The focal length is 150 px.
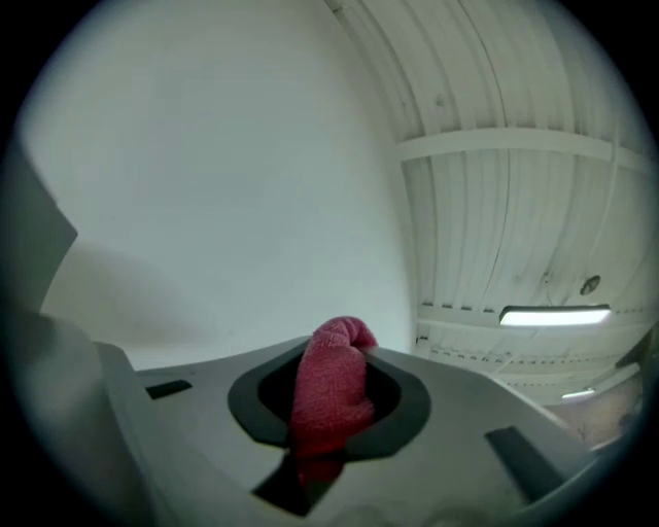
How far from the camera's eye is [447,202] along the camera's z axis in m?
0.927

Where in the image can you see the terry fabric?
(333, 379)

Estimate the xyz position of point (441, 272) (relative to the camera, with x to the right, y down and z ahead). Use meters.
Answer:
(1.076, 0.091, 1.308)

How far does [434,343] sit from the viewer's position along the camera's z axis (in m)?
2.104

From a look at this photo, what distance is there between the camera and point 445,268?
125.8 centimetres

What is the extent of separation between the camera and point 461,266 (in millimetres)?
1149

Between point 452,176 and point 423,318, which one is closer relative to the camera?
point 452,176

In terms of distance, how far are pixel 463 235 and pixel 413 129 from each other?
33.70 inches

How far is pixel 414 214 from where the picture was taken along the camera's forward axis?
3.699 ft

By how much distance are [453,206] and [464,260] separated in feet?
1.692

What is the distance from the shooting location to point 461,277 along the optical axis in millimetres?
1207

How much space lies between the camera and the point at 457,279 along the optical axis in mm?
1249

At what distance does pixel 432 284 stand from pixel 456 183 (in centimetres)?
102.0

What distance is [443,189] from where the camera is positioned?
893 millimetres

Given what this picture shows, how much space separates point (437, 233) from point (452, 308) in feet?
3.322

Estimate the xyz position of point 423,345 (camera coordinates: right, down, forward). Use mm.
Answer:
(1524, 1329, 2116)
